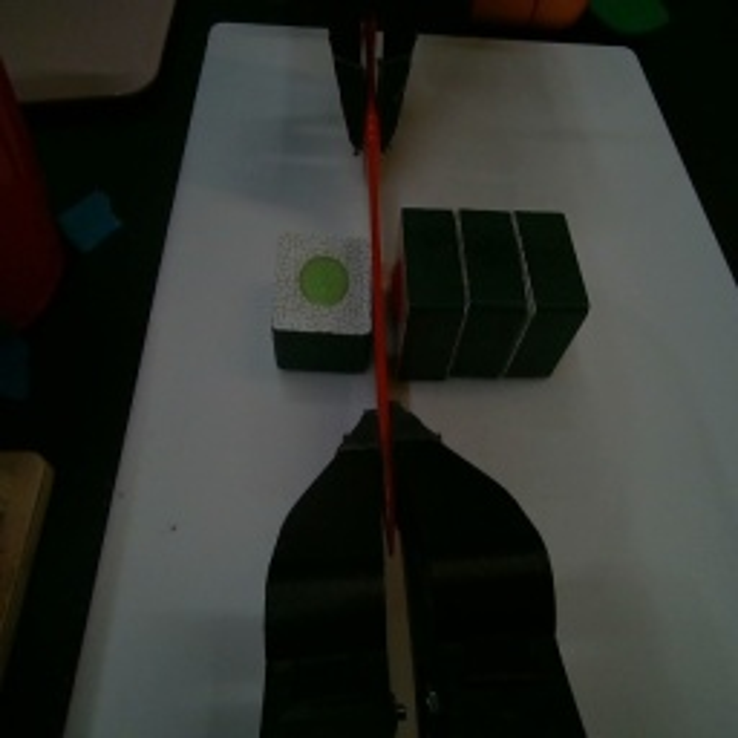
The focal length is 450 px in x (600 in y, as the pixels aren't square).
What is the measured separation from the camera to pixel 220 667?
144 millimetres

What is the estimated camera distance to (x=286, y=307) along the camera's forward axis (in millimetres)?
171

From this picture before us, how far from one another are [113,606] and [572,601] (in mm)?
160

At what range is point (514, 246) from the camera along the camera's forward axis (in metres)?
0.169

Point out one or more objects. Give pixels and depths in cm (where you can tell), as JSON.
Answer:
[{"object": "white cutting board", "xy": [650, 433], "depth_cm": 18.8}, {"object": "red knife", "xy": [376, 260]}]

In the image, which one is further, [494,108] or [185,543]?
[494,108]

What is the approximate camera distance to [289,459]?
0.173m

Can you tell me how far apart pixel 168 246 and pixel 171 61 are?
0.344 feet

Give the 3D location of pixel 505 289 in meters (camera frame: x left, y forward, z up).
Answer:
(-0.050, 0.161, 0.024)

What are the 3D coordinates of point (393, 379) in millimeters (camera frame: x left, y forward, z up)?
(-10, 189, -1)

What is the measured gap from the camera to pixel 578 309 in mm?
160

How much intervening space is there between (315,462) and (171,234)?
0.110 metres

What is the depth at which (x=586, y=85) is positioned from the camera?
273mm

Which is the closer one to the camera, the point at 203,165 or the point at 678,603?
the point at 678,603

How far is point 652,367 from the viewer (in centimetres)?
20.1

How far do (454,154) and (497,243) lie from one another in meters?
0.092

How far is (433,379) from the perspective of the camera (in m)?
0.188

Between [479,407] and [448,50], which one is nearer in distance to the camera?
[479,407]
